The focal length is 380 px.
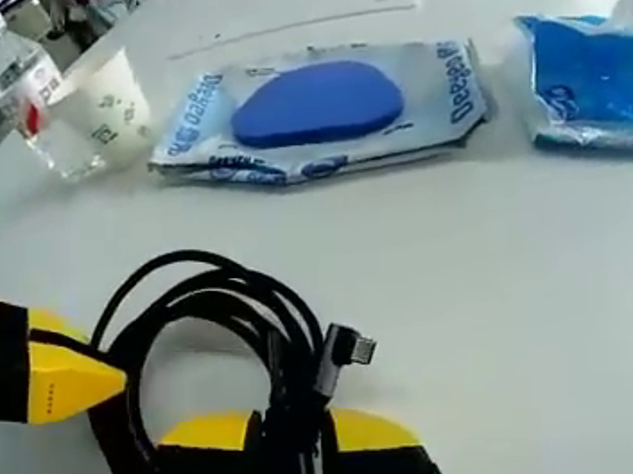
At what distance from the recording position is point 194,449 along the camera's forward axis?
3.16 inches

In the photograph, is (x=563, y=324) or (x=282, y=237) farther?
(x=282, y=237)

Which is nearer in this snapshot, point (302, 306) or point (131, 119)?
point (302, 306)

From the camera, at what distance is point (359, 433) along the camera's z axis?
3.65 inches

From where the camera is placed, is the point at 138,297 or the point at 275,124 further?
the point at 275,124

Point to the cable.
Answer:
(217, 275)

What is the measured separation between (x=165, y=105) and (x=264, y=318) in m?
0.278

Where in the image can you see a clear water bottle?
(18, 74)

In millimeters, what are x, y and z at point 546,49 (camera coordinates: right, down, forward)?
(132, -105, 166)

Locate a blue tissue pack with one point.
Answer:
(610,85)

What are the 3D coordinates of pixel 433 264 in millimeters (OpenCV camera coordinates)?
(52, 12, 162)

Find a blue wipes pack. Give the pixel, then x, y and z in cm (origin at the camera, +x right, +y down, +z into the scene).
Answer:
[314,112], at (0.0, -7.8, 22.8)

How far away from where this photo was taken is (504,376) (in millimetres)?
125

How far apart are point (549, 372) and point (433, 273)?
0.219ft

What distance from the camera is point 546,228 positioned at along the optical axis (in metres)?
0.155

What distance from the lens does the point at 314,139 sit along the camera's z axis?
0.727ft

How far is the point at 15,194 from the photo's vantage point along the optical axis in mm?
350

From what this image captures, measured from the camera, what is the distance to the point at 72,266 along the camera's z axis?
0.758ft

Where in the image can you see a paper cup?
(108, 112)

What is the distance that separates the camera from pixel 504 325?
13.7cm

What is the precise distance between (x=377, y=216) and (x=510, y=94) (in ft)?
0.442

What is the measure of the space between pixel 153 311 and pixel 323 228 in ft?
0.304
